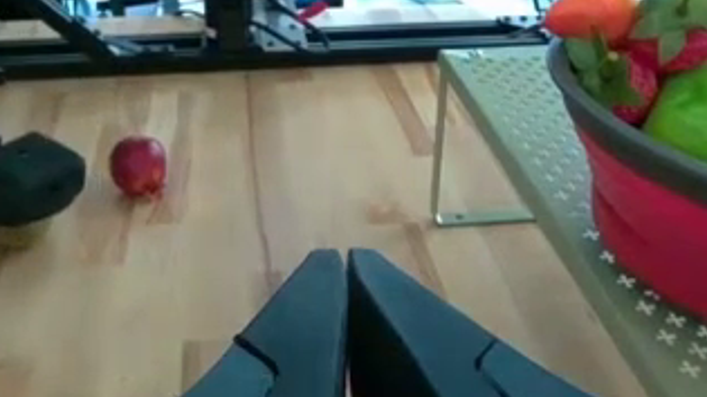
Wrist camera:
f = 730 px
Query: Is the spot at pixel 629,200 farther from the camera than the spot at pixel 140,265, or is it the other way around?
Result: the spot at pixel 140,265
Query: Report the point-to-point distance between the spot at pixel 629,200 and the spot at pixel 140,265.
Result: about 34.9cm
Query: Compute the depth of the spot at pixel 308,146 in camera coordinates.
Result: about 66.1cm
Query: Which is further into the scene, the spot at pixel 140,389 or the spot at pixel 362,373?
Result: the spot at pixel 140,389
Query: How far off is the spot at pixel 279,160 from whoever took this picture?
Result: about 63.6cm
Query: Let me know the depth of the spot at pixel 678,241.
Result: about 25.8cm
